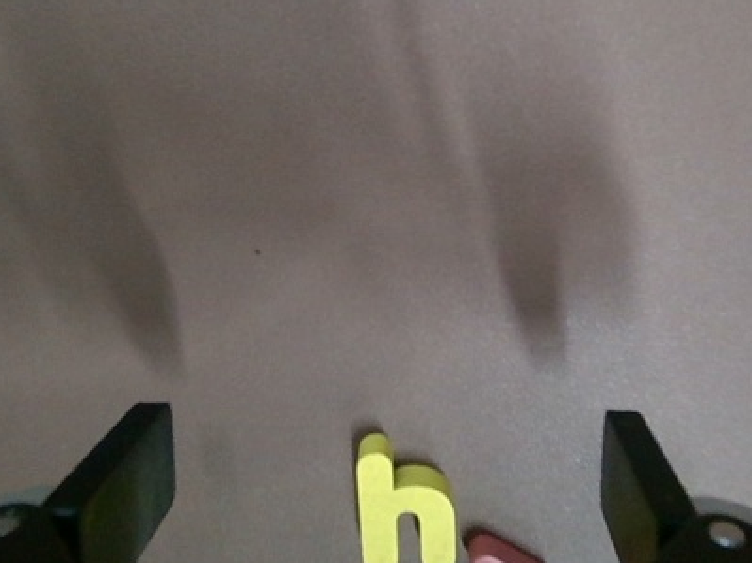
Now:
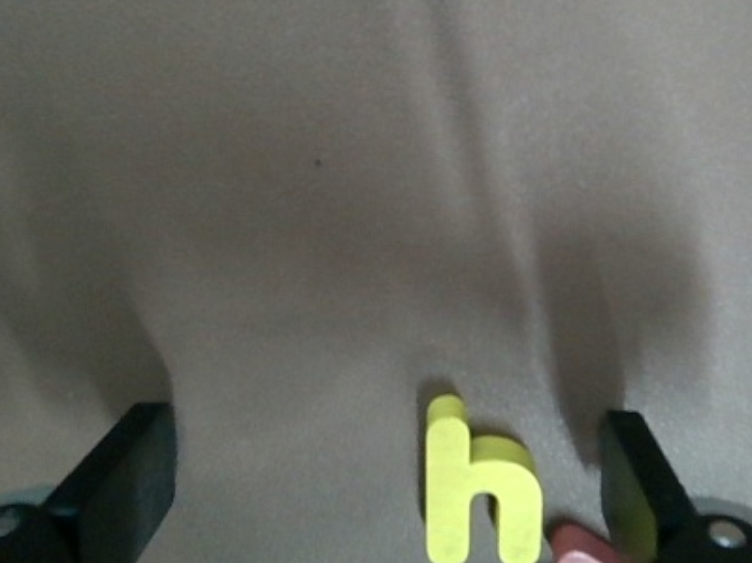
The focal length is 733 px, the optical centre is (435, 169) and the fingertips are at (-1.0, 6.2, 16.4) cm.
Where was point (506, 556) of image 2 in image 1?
out of view
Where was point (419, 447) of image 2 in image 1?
[353, 477]
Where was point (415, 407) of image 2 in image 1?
[349, 443]
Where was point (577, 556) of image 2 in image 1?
[488, 560]
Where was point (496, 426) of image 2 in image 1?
[415, 456]
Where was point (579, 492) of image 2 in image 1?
[489, 506]
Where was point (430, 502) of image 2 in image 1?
[364, 521]
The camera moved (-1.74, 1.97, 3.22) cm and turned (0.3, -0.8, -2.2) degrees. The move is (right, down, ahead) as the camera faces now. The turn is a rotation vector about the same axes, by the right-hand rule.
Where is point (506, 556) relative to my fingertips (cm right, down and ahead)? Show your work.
Match in image 1: out of view, so can't triangulate
Depth by eye: about 14.6 cm
Right of the camera = (x - centre x) * depth / focal length = (506 - 435) * 14.6 / 733 = 1.4 cm
Down from the camera = (y - centre y) * depth / focal length = (556 - 169) * 14.6 / 733 = 7.7 cm
From the fingertips = (right, down, depth) - fingertips = (1.4, 7.7, 14.6) - (-1.0, 6.2, 16.4) = (2.4, 1.5, -1.8) cm
Between the fingers? maybe
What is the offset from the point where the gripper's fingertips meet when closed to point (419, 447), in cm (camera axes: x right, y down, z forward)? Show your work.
Match in image 1: (353, 477)
Lens distortion: small
Without the rotation = (353, 477) rotated by (-0.3, 0.8, 2.2) degrees = (351, 478)
Parallax in x = 351 - 419 = -68 px
Pixels from centre = 351 - 435 = -84 px
Depth = (focal length * move right - pixels from centre * move ahead) / parallax = (733 * (-1.74) - (-84) * 3.22) / (-68) = (-1275.42 - (-270.48)) / (-68) = -1004.94 / (-68) = 14.8 cm
Right of the camera = (x - centre x) * depth / focal length = (419 - 435) * 14.8 / 733 = -0.3 cm
Down from the camera = (y - centre y) * depth / focal length = (447 - 169) * 14.8 / 733 = 5.6 cm
From the fingertips = (right, down, depth) - fingertips = (-0.3, 5.6, 14.8) - (-1.0, 6.2, 16.4) = (0.7, -0.6, -1.6) cm
Between the fingers? yes
